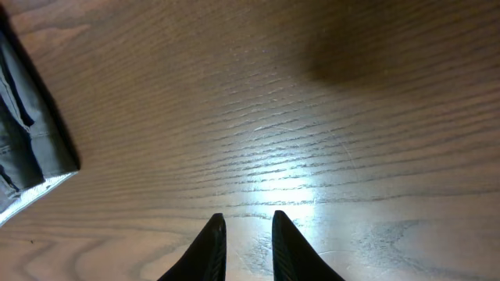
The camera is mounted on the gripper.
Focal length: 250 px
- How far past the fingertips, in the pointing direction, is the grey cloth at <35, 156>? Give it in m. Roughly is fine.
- 0.13 metres
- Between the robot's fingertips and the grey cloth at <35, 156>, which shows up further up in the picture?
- the grey cloth at <35, 156>
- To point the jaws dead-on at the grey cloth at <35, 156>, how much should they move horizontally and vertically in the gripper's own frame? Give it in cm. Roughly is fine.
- left 20 centimetres, then down 4 centimetres
